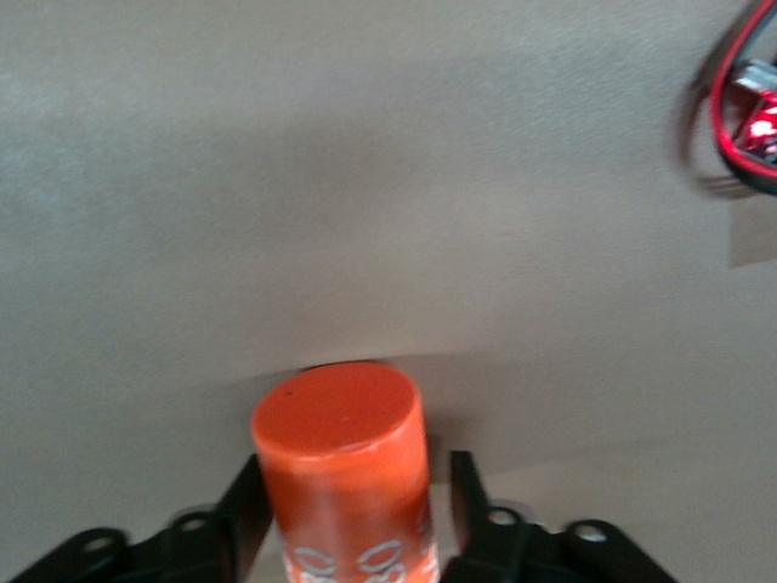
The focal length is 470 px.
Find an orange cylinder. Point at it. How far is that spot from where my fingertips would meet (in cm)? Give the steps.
Where the fingertips would meet: pixel (362, 474), depth ≈ 16.4 cm
Orange cylinder: pixel (338, 430), depth ≈ 11.6 cm
Ahead = object depth - fingertip depth = 11.6 - 16.4 = -4.8 cm
Right of the fingertips ≈ -0.3 cm
Down from the fingertips ≈ -2.9 cm
Straight-line distance = sqrt(ahead^2 + right^2 + down^2) = sqrt((-4.8)^2 + (-0.3)^2 + (-2.9)^2) = 5.6 cm
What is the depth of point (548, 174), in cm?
13.2
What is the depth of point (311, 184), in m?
0.128
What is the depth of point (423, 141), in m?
0.126
